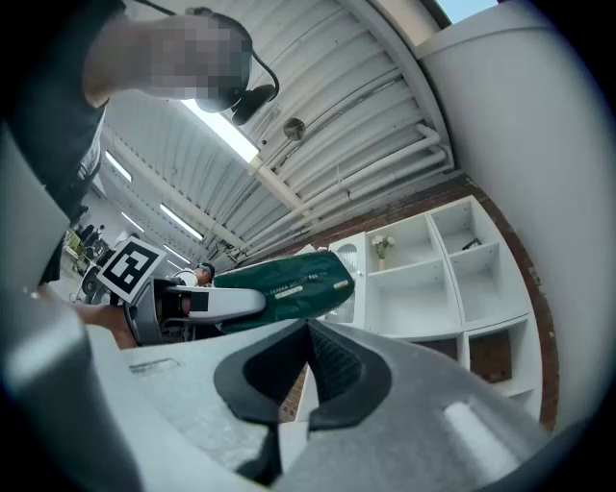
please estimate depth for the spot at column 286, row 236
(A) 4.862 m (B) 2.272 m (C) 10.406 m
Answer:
(B) 2.272 m
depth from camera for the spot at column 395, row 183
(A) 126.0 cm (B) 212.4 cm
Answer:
(A) 126.0 cm
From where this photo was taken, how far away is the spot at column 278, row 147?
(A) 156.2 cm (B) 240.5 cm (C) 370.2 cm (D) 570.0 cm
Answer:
(A) 156.2 cm
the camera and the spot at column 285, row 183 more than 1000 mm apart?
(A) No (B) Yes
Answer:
(B) Yes
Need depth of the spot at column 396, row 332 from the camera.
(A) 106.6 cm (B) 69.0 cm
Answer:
(B) 69.0 cm
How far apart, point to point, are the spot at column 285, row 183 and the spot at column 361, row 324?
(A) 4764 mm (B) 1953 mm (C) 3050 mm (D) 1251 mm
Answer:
(B) 1953 mm
